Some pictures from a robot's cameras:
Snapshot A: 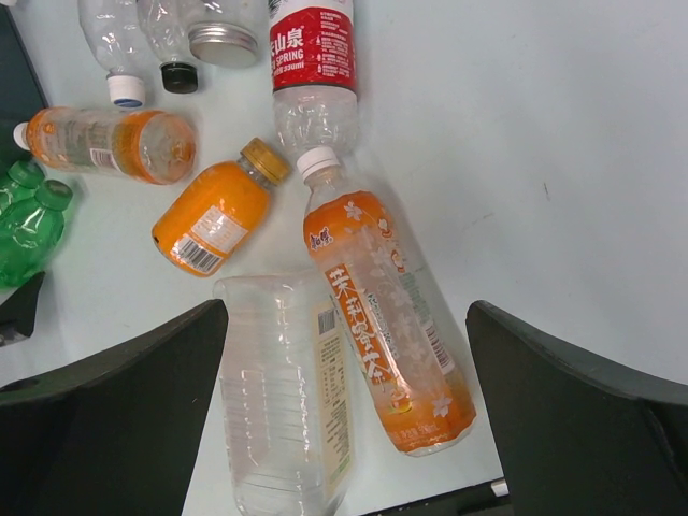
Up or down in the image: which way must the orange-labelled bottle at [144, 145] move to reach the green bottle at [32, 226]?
Down.
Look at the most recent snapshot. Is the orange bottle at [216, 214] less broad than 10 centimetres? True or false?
True.
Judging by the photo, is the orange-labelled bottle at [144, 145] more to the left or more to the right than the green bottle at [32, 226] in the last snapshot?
Right.
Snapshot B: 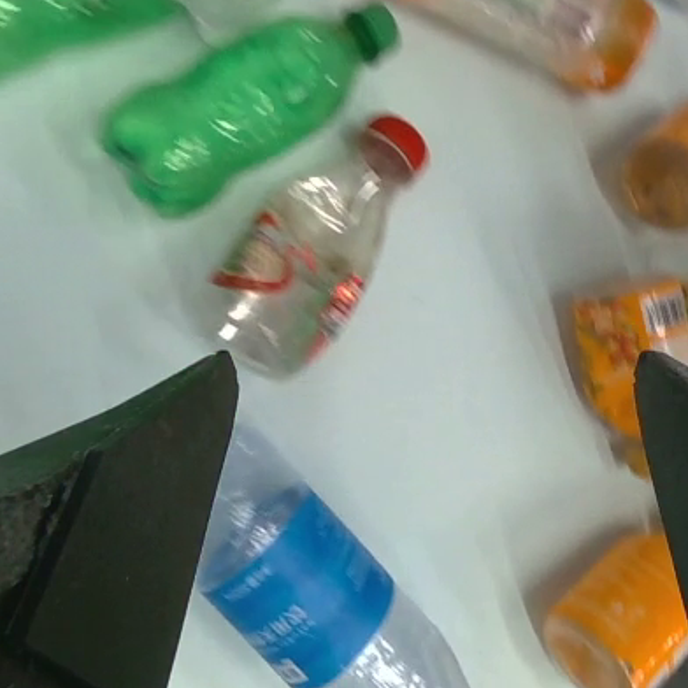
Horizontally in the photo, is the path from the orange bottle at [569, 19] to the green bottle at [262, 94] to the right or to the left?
Left.
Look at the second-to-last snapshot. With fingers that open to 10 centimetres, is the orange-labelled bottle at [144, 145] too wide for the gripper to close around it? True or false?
False.
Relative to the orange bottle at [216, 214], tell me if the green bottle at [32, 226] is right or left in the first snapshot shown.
Left.
